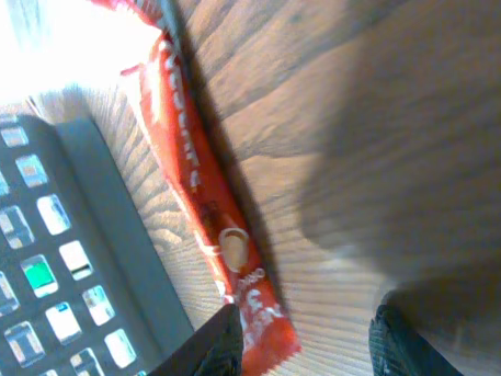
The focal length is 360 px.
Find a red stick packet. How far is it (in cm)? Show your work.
Location: (161, 100)
Opposite edges: (149, 56), (271, 367)
Span in the image = √((271 - 149)² + (367 - 56)²) = 334 px
Actual span ≈ 11.8 cm
Depth = focal length · actual span / span in the image = 360 · 11.8 / 334 = 12.7 cm
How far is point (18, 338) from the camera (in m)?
0.222
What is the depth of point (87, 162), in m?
0.274
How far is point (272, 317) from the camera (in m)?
0.135
